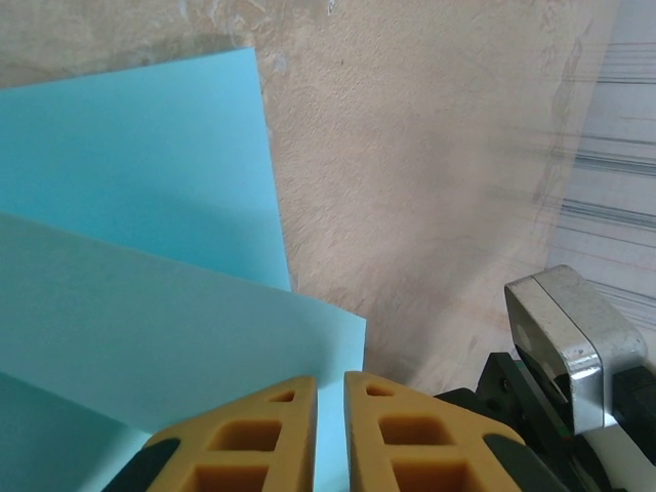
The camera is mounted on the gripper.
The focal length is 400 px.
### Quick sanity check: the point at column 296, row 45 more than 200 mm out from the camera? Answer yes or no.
no

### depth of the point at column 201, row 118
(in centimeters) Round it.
Looks like 8 cm.

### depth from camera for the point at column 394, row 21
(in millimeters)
Somewhere near 122 mm.

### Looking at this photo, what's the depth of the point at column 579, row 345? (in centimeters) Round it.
It's 12 cm away.

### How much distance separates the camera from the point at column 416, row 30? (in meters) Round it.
That's 0.13 m.

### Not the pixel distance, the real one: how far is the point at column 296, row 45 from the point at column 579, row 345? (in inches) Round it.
Just about 5 in.

